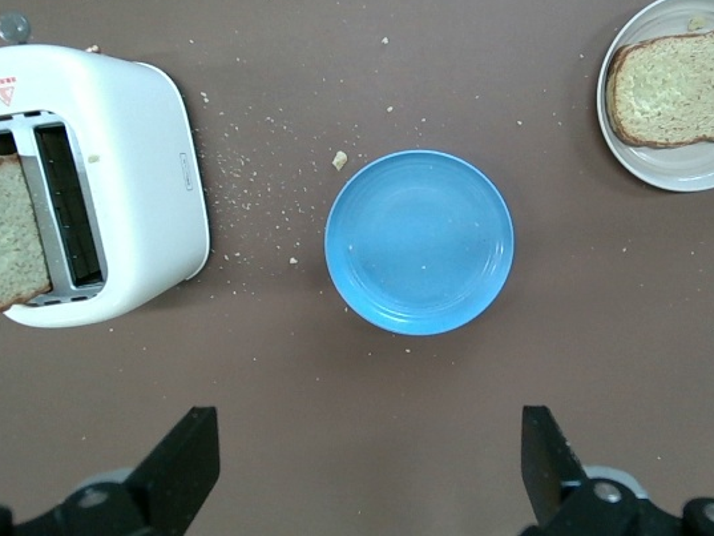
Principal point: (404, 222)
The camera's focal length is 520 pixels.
1. Determine the vector, in inches, from the camera's origin to the toaster, with components along x right, y down, z forward.
(-8.7, -1.0, 15.8)
